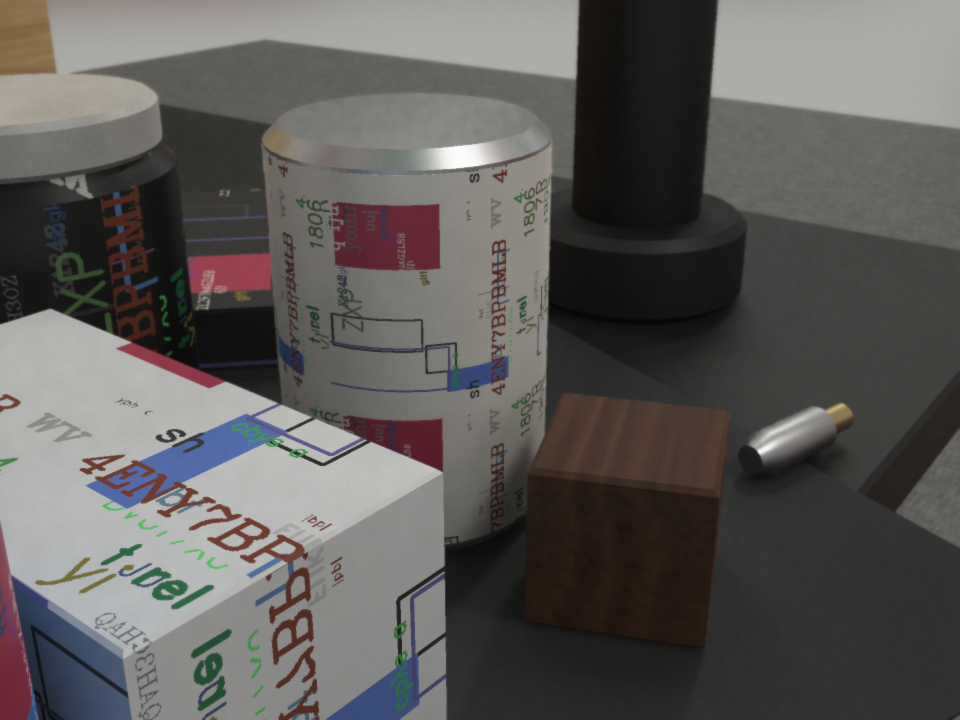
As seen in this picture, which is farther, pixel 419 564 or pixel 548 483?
pixel 548 483

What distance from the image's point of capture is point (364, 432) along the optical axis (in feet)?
0.965

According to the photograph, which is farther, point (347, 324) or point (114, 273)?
point (114, 273)

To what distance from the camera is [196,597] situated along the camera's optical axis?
0.179 m

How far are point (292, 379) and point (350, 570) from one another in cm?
11.0

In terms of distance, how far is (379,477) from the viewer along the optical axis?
21.3cm

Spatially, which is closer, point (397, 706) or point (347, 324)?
point (397, 706)

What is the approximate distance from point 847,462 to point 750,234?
0.231 meters

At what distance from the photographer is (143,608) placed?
0.176 m

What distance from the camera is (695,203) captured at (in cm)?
47.1

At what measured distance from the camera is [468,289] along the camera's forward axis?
0.921 feet

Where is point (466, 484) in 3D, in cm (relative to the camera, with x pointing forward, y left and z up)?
(30.2, 0.4, -3.2)

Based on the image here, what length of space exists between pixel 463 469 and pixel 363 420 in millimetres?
29

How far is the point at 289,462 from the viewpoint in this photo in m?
0.218

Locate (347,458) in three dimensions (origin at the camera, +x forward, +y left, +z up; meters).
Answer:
(0.219, 0.025, -0.019)

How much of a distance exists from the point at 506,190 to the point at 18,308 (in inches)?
5.26

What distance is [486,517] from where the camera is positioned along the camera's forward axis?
310 millimetres
